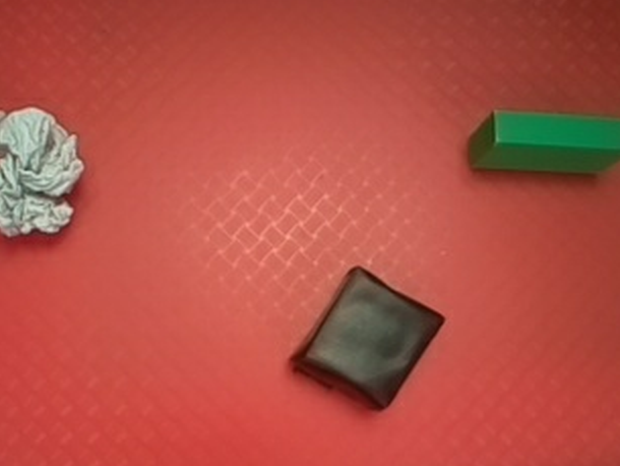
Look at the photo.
Tell which is farther away: the white paper at [29, 171] or pixel [324, 39]. pixel [324, 39]
Of pixel [505, 29] and the black squarish block at [368, 336], is the latter farther from the camera? True or false? false
I need to know if pixel [127, 326] is closer than 0.2 m to the camera. True or false? false
Looking at this photo, what's the depth of the green rectangular block at [551, 143]? No need to be exact. approx. 0.30 m
Quick check: how far is the white paper at [29, 171] from the green rectangular block at [551, 143]? No need to be exact. approx. 0.22 m
